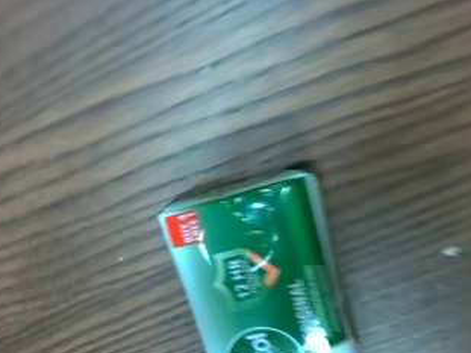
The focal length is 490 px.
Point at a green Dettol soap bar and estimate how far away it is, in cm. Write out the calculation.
Position in the image: (246, 237)
Edges: (195, 319), (336, 282)
Size in the image = sqrt((336 - 195)^2 + (319 - 282)^2) = 146 px
Real size ≈ 5.1 cm
Depth = focal length * real size / size in the image = 490 * 5.1 / 146 = 17.1 cm
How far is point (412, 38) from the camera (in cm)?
16.6
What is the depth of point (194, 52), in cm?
17.3
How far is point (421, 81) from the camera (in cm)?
16.9
